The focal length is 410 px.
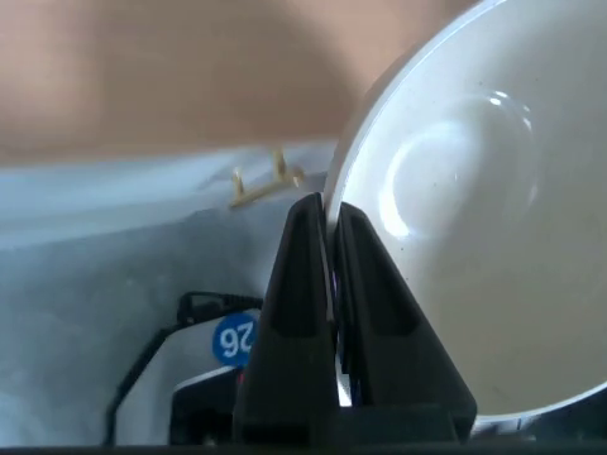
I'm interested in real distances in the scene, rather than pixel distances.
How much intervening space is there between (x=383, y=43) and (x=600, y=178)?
136mm

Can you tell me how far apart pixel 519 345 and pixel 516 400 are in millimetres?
24

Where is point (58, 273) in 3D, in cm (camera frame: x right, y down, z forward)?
(-46.5, 8.8, 76.0)

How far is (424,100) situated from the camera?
151mm

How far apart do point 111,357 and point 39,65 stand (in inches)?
30.72

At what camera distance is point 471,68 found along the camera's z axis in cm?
14.8

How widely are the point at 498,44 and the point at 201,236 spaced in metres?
0.825

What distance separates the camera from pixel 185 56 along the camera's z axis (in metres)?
0.186

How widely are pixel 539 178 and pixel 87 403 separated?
88.2 centimetres

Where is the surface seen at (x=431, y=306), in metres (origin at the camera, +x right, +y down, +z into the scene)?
(0.055, 0.035, 0.180)

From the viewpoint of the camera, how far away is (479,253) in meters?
0.187

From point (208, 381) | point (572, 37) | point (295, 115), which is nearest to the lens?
point (572, 37)

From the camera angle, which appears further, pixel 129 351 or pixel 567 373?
pixel 129 351

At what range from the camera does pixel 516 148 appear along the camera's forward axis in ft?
0.575

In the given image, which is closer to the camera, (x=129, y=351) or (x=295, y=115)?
(x=295, y=115)

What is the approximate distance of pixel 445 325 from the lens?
0.179m

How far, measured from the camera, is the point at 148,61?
6.99 inches

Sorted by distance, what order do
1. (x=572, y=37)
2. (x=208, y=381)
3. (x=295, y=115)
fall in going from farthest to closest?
1. (x=208, y=381)
2. (x=295, y=115)
3. (x=572, y=37)

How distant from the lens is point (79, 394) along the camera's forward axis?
774 millimetres

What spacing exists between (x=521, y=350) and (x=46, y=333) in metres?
0.825

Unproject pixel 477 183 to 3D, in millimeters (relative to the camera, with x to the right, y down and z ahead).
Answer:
(74, -19, 179)

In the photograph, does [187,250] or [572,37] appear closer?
[572,37]

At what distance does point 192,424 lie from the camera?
0.664m
